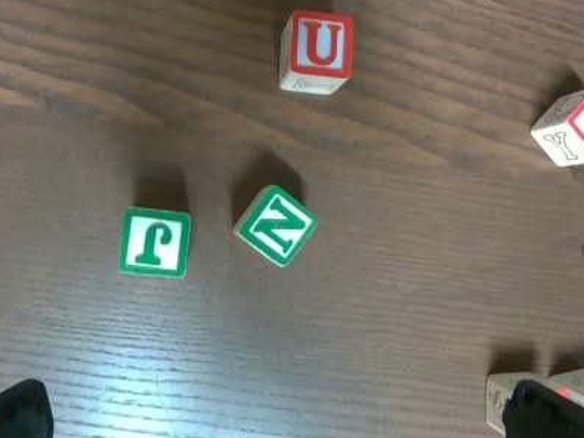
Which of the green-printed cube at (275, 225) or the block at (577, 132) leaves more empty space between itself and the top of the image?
the green-printed cube
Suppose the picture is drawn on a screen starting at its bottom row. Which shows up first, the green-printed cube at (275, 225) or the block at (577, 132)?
the green-printed cube
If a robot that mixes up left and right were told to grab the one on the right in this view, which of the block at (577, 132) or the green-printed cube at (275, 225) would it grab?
the green-printed cube
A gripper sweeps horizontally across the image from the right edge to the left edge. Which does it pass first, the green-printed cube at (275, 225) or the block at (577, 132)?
the block
